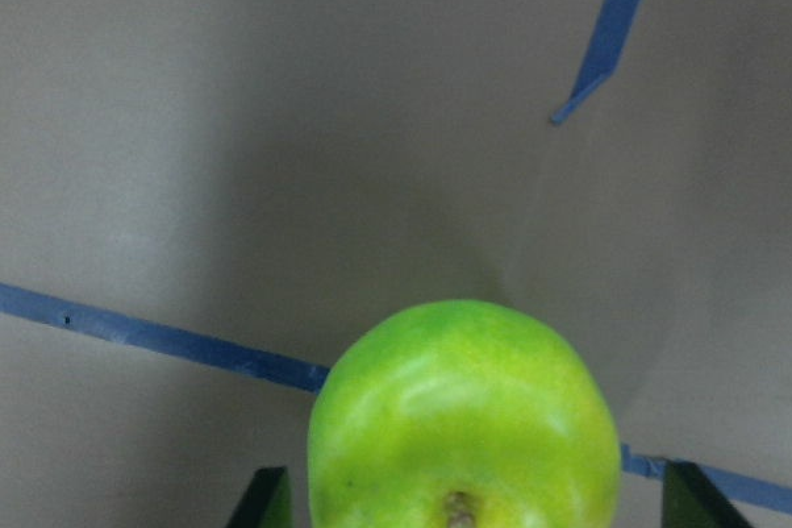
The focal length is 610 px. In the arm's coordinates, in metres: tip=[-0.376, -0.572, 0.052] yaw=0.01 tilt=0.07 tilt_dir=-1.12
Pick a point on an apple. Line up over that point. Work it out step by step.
Apple: pixel (463, 441)
Spot straight below the gripper: (471, 478)
Error right in the picture ≈ -0.004 m
Error up in the picture ≈ 0.021 m
Picture right, in the arm's axes = (cos(yaw), sin(yaw)) = (cos(0.01), sin(0.01)) = (1.000, 0.010)
Picture up, in the arm's axes = (-sin(yaw), cos(yaw)) = (-0.010, 1.000)
Move = error right × picture right + error up × picture up = -0.004 × (1.000, 0.010) + 0.021 × (-0.010, 1.000) = (-0.004, 0.021) m
New position = tip + move = (-0.376, -0.572) + (-0.004, 0.021) = (-0.380, -0.551) m
Distance to move = √((-0.004)² + 0.021²) = 0.021 m
Lined up before the move (within 0.02 m)? 0.021 ≥ 0.02, so no
